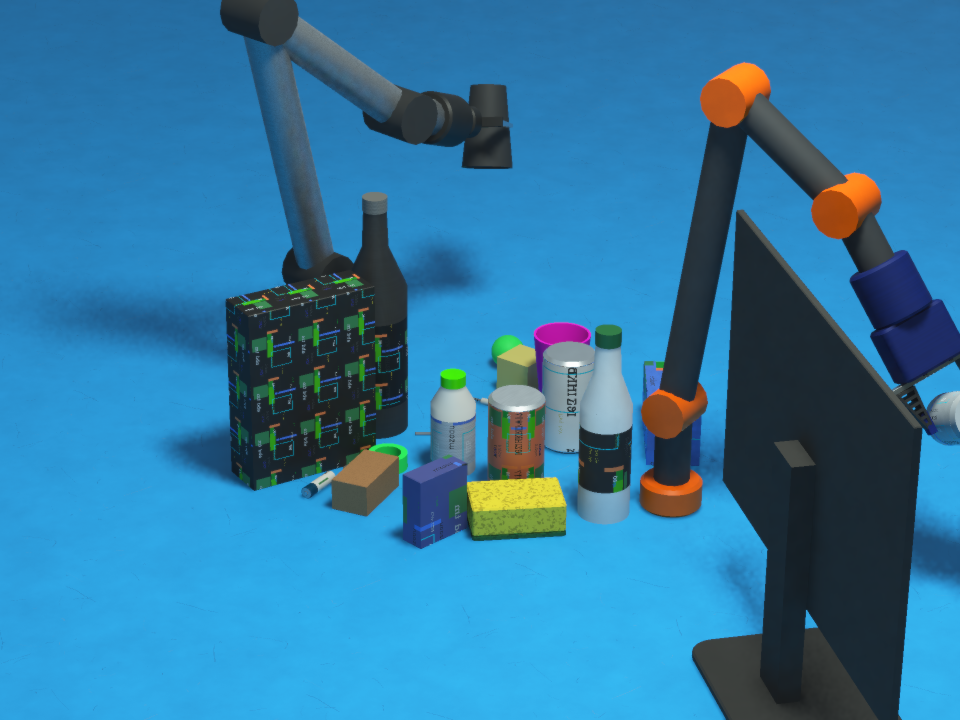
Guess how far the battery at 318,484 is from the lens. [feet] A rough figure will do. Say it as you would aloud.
Ten feet.

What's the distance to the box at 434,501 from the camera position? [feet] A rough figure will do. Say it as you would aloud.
Ten feet.

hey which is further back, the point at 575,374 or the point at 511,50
The point at 511,50.

